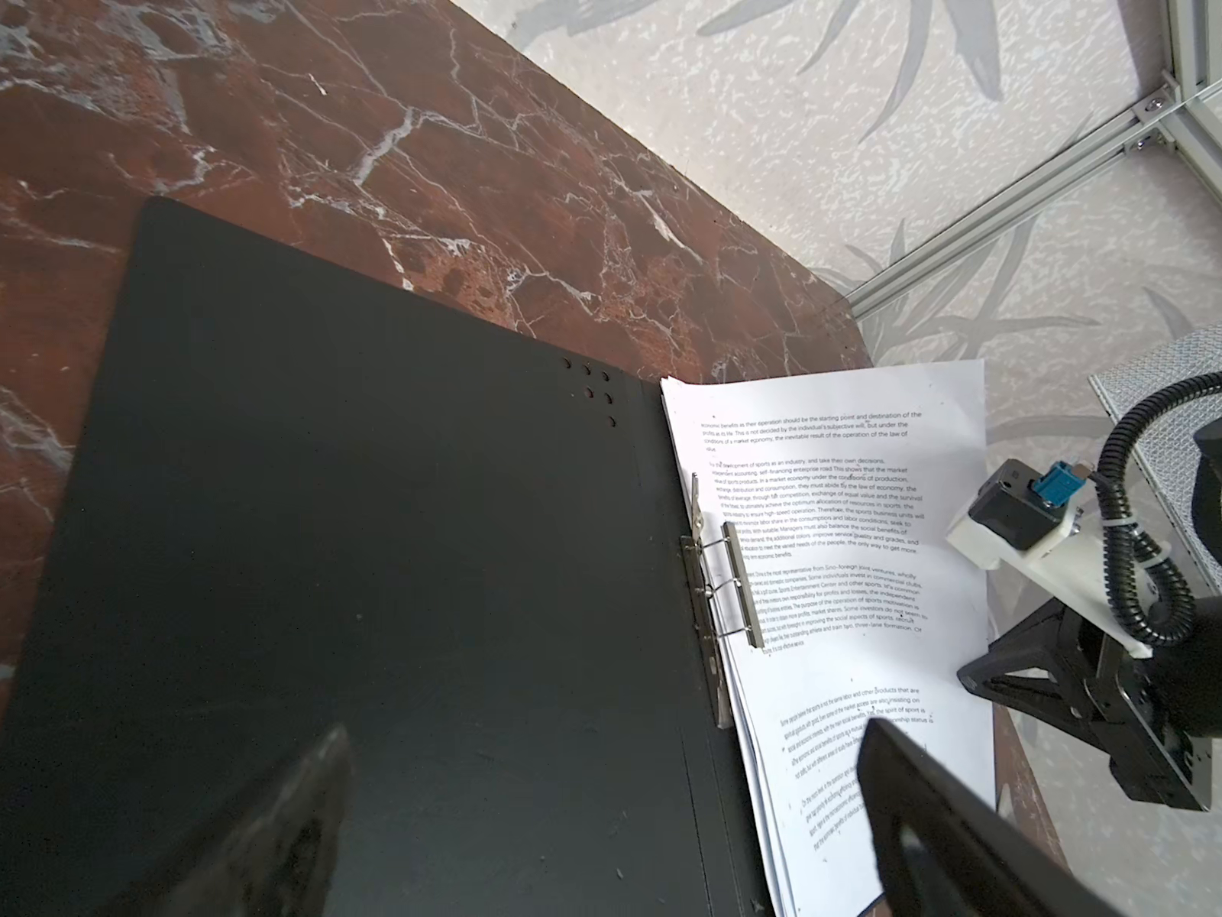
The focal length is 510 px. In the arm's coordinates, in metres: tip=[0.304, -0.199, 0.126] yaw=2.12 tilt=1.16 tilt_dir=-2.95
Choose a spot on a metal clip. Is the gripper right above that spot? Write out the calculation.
Metal clip: pixel (725, 587)
Going straight down, the gripper lands at: (378, 779)
Error right in the picture ≈ 0.184 m
Error up in the picture ≈ 0.098 m
Picture right, in the arm's axes = (cos(yaw), sin(yaw)) = (cos(2.12), sin(2.12)) = (-0.522, 0.853)
Picture up, in the arm's axes = (-sin(yaw), cos(yaw)) = (-0.853, -0.522)
Move = error right × picture right + error up × picture up = 0.184 × (-0.522, 0.853) + 0.098 × (-0.853, -0.522) = (-0.180, 0.106) m
Target = tip + move = (0.304, -0.199) + (-0.180, 0.106) = (0.124, -0.093) m
Distance to move = √((-0.180)² + 0.106²) = 0.209 m
Lined up (within 0.02 m)? 0.209 ≥ 0.02, so no
